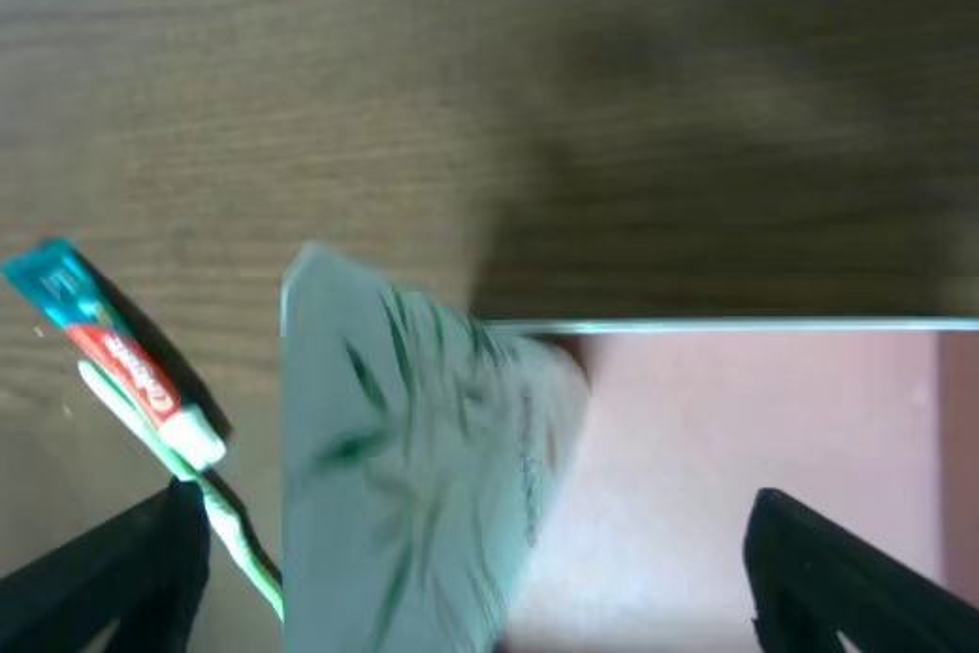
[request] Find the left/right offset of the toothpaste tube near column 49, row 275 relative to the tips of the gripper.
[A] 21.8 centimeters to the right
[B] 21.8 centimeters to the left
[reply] [B]
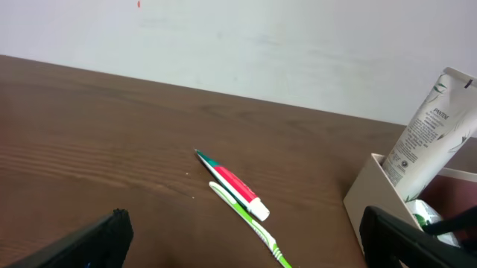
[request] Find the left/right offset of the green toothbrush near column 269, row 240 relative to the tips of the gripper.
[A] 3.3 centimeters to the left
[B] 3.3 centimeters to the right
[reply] [B]
